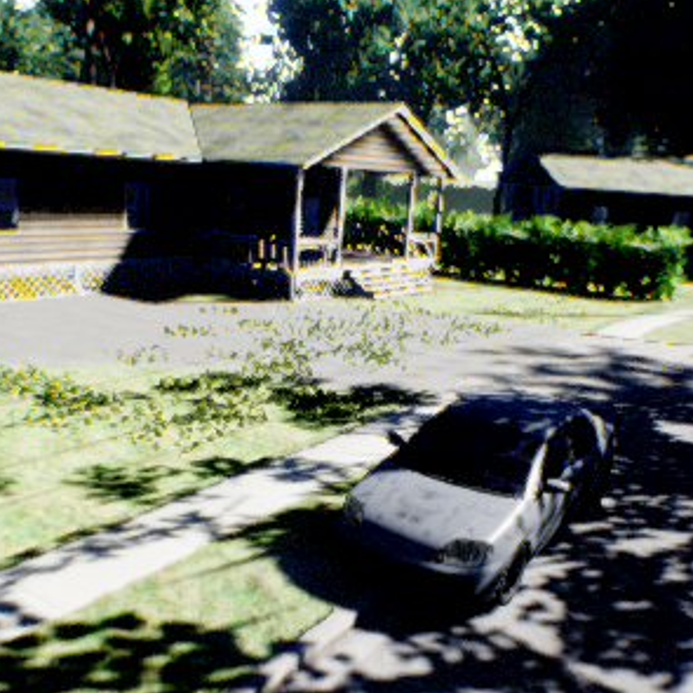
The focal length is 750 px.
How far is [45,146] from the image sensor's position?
21.6m

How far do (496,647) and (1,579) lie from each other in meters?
5.00

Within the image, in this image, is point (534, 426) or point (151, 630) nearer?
point (151, 630)

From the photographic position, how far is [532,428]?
8.70 m

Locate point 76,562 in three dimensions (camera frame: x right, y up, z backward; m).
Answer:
(-2.90, -2.33, -7.72)

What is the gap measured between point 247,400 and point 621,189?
36901 millimetres

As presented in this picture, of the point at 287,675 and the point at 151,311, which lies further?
the point at 151,311

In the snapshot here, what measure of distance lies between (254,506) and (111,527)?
1.82 m

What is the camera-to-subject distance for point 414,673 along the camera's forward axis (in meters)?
6.45

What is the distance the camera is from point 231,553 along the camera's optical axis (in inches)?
322

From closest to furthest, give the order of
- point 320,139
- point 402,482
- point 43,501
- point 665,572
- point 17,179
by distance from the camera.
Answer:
point 402,482
point 665,572
point 43,501
point 17,179
point 320,139

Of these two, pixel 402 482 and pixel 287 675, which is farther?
pixel 402 482

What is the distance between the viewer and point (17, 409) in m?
12.9

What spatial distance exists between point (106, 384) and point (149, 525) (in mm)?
6748

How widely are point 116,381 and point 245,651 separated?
9675 mm

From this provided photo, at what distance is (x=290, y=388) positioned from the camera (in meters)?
15.5

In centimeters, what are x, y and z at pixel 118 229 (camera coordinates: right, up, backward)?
(-765, 377, -2569)

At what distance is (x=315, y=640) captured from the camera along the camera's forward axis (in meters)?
6.65

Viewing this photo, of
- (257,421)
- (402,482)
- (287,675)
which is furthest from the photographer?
(257,421)

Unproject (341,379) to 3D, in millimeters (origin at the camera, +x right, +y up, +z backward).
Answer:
(-122, -800, -16544)

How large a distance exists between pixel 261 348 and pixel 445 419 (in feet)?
34.3

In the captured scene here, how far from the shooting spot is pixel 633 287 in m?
33.5

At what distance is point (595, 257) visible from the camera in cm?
3384
